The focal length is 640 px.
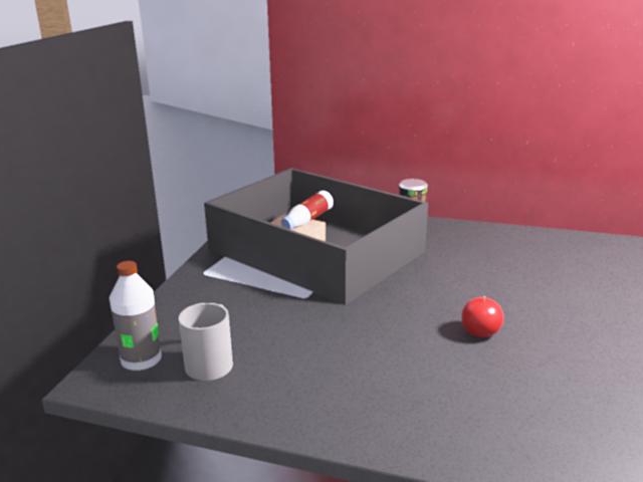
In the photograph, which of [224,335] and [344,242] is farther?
[344,242]

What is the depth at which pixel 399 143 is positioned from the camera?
5.998 feet

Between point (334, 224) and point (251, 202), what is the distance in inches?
8.48

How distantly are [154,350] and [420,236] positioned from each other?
64.6cm

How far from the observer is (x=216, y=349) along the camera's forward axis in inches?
40.05

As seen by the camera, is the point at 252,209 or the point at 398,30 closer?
the point at 252,209

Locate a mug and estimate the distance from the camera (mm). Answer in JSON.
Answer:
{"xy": [206, 342], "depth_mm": 1004}

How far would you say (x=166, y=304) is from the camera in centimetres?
125.4

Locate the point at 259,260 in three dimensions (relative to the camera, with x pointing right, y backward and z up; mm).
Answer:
(-133, -1369, -42)

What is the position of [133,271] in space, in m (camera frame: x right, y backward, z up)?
(-0.303, -1.010, -0.049)

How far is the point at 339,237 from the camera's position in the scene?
1.53 meters

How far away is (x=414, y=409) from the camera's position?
0.97m

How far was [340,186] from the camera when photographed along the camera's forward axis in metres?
1.54

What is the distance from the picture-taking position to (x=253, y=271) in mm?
1378

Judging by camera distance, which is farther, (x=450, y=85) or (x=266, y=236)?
(x=450, y=85)

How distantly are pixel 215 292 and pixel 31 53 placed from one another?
0.63 m

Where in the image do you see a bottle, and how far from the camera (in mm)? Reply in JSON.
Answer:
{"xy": [307, 210], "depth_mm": 1446}

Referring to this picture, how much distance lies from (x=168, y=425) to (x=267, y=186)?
2.492 ft

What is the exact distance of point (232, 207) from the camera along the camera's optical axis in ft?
4.89
